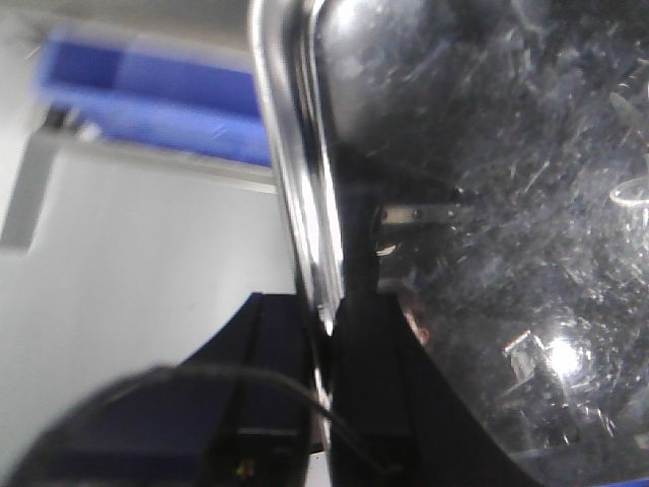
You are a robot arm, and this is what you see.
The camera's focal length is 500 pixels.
For this image, determine the depth of the silver tray at (487,203). Report lengths in inches. Leave out the unit.

5.8

For this image, determine the depth of the spot at pixel (289,424). Report lengths in inches. Leave out the unit.

2.9

For this image, determine the depth of the spot at pixel (490,201). Report lengths in inches. Leave out the unit.

5.8

For this image, determine the depth of the spot at pixel (414,349). Report lengths in inches. Leave out the unit.

3.6

For this image, determine the depth of the spot at pixel (422,239). Report lengths in inches. Leave out the unit.

5.8

